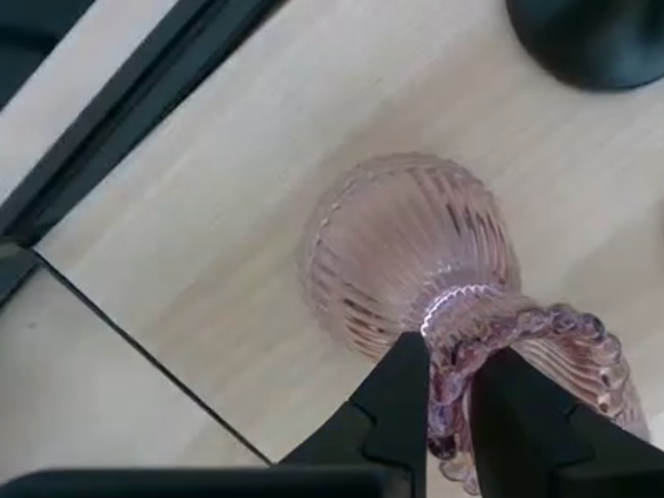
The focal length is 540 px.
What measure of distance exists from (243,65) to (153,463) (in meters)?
0.18

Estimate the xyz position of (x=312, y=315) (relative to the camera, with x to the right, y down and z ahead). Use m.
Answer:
(-0.008, 0.028, 0.228)

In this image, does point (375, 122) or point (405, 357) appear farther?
point (375, 122)

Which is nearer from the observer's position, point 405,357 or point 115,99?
point 405,357

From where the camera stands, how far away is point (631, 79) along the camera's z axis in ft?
0.63

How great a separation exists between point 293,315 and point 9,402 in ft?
0.42

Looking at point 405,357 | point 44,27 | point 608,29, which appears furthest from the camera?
point 44,27

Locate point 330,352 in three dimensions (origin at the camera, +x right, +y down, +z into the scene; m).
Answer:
(0.000, 0.044, 0.232)

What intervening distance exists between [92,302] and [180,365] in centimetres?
4.4

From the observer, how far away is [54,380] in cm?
24.3

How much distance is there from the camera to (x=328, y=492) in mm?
35

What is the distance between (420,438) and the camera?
64 mm

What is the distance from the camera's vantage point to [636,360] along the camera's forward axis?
0.745 feet

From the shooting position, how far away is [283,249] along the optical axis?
0.22 m

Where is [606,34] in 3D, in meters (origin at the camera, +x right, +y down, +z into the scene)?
(0.099, -0.077, 0.185)

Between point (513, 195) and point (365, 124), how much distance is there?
0.07 meters

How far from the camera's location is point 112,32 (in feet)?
0.67

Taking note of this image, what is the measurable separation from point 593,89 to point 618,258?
71 mm

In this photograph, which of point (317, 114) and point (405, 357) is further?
point (317, 114)

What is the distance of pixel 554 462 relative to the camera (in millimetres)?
56

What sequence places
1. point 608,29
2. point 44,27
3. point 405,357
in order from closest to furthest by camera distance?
1. point 405,357
2. point 608,29
3. point 44,27

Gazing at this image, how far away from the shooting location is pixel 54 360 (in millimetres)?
241
